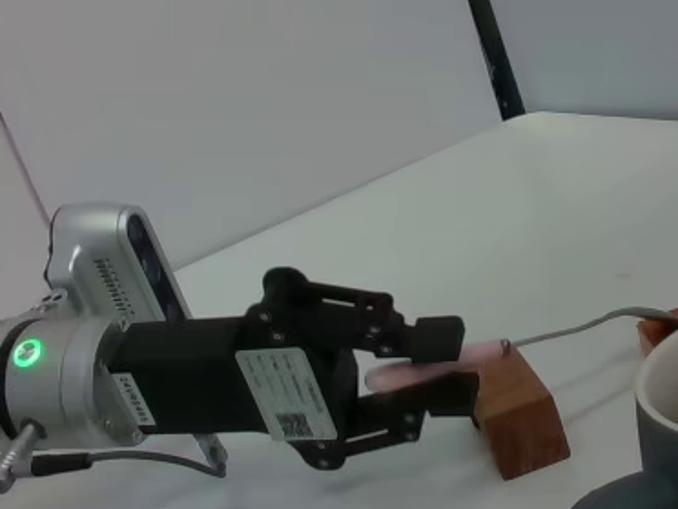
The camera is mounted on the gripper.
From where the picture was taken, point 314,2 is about 91cm away.
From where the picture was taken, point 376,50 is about 94cm away.
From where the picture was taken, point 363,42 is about 93cm away.
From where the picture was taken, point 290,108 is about 92cm away.
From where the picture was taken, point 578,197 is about 74cm away.
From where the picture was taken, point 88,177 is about 87cm away.
